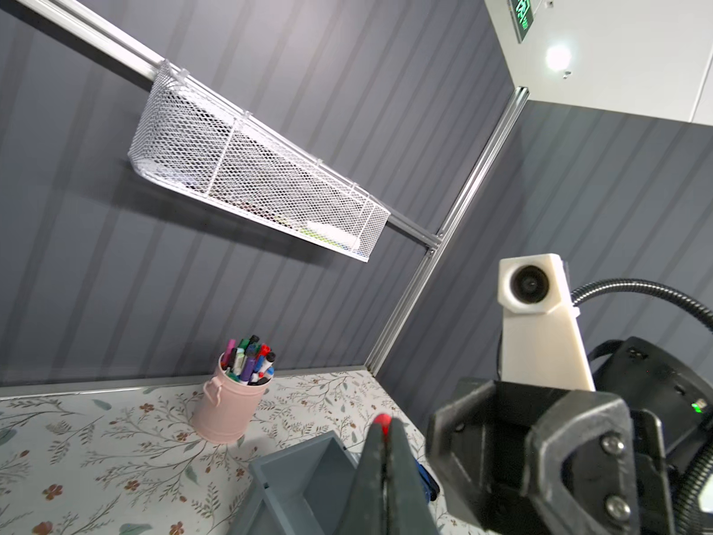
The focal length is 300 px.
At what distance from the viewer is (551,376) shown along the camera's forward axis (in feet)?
0.516

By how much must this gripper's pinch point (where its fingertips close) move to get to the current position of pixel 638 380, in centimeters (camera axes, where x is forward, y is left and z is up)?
(9.0, -18.1, -2.1)

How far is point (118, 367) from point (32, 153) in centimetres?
33.7

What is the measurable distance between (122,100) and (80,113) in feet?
0.151

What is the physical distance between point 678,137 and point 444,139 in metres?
0.512

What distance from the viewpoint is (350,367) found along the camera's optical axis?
0.980m

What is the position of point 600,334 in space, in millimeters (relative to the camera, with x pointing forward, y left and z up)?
(650, -565, -144)

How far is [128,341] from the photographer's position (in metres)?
0.543

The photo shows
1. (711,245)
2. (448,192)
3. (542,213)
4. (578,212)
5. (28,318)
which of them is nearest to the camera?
(28,318)

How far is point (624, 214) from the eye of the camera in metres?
0.656

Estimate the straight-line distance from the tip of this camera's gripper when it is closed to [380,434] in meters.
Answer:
0.010

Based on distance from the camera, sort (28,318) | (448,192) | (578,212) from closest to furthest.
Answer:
(28,318) < (578,212) < (448,192)

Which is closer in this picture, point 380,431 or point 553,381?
point 380,431

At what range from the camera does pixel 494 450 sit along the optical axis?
0.503 feet

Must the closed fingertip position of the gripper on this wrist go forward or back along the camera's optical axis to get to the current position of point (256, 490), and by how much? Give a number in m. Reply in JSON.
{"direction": "forward", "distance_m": 0.281}

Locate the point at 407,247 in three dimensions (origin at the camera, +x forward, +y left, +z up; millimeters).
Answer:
(883, -156, 55)

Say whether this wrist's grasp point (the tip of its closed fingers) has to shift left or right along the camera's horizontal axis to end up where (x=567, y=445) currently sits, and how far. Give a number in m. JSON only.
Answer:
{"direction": "right", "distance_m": 0.065}

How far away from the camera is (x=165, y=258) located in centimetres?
51.9

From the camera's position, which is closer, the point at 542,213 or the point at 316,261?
the point at 316,261

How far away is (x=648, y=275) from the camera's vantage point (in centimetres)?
61.1

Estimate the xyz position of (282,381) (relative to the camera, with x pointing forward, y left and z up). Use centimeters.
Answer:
(74.4, 17.6, -26.0)

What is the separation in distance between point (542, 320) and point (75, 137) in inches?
20.89

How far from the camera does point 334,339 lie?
2.895ft

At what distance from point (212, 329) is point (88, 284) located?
0.701 feet

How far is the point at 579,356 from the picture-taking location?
150mm

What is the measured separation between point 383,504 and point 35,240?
53.4cm

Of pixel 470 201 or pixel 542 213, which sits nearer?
pixel 542 213
